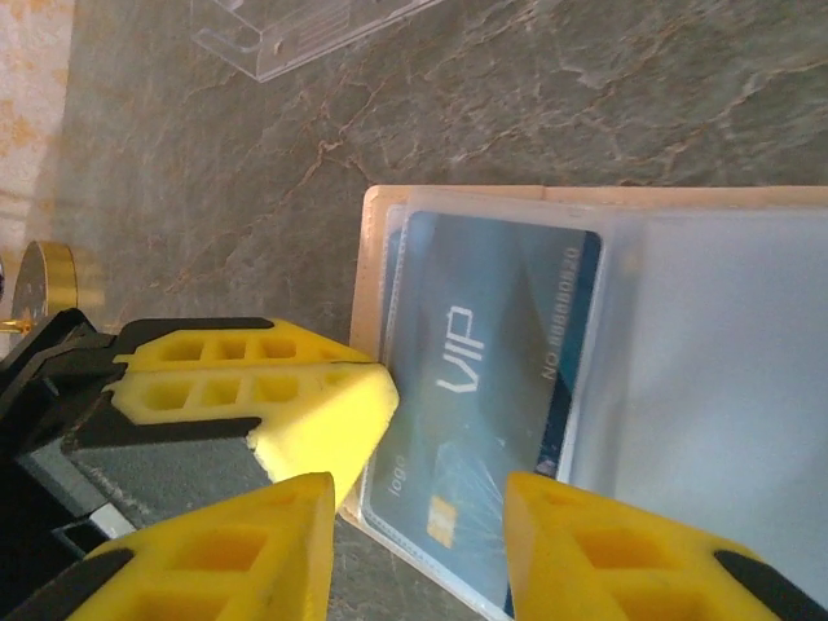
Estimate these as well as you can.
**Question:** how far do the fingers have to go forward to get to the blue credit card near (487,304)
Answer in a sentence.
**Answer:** The blue credit card near (487,304) lies ahead of the gripper tips, along the gripper axis, by 37mm.

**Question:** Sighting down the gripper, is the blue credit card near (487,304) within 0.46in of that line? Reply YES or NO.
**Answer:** NO.

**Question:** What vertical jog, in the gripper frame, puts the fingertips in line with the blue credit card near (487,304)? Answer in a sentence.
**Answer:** For the arm to point straight at the blue credit card near (487,304), its up/down shift in the gripper's own frame is 21mm up.

